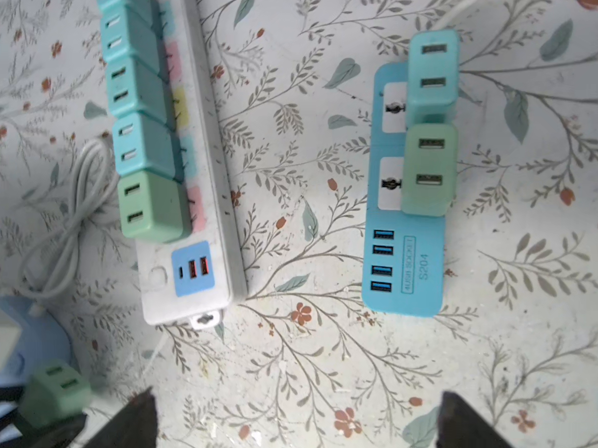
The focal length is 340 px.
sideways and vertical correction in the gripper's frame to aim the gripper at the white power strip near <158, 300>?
Left by 10.5 centimetres and down by 8.4 centimetres.
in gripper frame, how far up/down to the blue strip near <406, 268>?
Down by 3.6 centimetres.
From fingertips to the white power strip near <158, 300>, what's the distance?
~19.9 centimetres.
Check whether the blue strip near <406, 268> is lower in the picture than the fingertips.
No.
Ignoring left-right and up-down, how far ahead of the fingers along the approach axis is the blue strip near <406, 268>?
~11.5 centimetres.
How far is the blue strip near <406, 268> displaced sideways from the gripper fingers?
Right by 7.1 centimetres.
